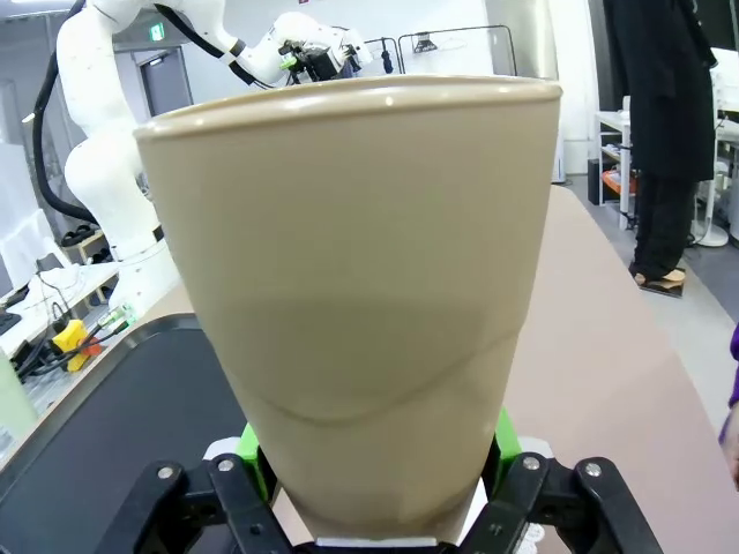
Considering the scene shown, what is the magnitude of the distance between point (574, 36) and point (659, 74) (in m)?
2.28

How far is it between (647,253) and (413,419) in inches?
85.42

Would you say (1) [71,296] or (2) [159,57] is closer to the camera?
(1) [71,296]

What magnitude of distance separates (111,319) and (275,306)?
0.81 metres

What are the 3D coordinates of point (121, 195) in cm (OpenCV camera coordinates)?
(-42.7, -15.4, 60.4)

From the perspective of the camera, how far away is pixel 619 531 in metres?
0.07

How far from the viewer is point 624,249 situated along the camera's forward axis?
84.54 inches

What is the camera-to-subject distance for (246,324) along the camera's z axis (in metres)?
0.07

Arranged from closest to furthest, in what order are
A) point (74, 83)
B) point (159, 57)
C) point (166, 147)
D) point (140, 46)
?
point (166, 147), point (74, 83), point (140, 46), point (159, 57)

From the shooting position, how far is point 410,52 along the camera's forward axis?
10.781 ft

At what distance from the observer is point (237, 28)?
3.35m

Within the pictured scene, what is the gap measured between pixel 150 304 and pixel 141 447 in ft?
1.62

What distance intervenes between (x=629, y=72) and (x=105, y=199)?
6.602ft

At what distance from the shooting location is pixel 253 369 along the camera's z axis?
75 millimetres

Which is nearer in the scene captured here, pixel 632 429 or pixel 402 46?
pixel 632 429

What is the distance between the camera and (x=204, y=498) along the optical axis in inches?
3.54

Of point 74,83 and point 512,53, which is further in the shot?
point 512,53

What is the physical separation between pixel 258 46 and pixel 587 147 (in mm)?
3516

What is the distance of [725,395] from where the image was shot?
1.11 m

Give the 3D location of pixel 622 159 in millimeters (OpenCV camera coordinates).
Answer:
(1547, -800, 2229)

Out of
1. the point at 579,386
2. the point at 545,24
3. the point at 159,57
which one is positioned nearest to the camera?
the point at 579,386

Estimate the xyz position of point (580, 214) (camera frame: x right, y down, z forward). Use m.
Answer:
(0.295, -0.106, 0.551)

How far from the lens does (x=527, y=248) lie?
0.229 feet
